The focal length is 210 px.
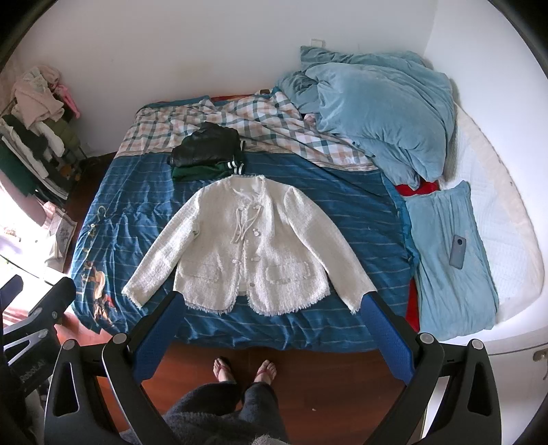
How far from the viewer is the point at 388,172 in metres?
0.968

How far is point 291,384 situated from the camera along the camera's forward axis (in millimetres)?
901

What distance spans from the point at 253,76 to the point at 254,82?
49 mm

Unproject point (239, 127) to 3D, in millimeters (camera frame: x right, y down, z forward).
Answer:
(-182, -567, 1087)

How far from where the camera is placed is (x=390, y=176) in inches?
38.21

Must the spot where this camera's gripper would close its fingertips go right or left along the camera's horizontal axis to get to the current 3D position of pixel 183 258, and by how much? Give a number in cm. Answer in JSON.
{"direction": "left", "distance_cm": 33.0}

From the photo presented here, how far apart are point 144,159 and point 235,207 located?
26.08 inches

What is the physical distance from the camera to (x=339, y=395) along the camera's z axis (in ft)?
2.823

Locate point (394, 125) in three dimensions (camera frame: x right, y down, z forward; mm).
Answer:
(555, -461, 748)

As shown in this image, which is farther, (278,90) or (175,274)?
(278,90)

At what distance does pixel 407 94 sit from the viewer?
70.7 cm

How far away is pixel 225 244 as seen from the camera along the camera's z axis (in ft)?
2.536

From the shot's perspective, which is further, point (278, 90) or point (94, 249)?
point (278, 90)

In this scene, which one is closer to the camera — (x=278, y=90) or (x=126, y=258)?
(x=126, y=258)

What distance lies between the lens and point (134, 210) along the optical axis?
0.841 metres

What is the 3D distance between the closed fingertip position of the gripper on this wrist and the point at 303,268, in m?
0.613

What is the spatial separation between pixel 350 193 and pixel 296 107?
0.615 m

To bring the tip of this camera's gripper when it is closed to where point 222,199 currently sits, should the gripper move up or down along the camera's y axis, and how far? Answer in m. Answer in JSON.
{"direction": "up", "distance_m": 0.151}

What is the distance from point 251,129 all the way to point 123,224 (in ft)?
2.717

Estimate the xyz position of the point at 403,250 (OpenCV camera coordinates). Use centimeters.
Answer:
(55.9, 10.0, 76.0)

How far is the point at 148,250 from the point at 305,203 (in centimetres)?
66.9

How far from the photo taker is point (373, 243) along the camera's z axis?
783 mm

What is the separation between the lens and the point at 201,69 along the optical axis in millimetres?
1107

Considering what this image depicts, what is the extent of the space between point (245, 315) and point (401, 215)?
0.826m

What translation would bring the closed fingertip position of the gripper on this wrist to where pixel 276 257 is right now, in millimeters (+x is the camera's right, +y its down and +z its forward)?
(16, 72, 613)
